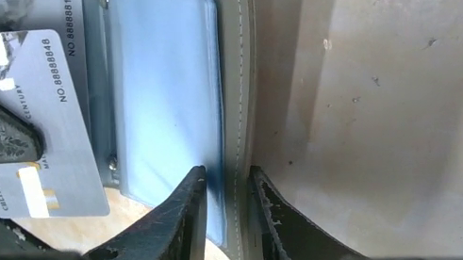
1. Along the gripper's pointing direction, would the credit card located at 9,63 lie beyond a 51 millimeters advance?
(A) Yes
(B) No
B
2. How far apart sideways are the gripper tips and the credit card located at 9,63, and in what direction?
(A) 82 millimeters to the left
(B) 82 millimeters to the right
A
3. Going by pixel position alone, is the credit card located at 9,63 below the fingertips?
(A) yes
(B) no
B
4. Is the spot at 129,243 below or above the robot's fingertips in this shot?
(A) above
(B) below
B
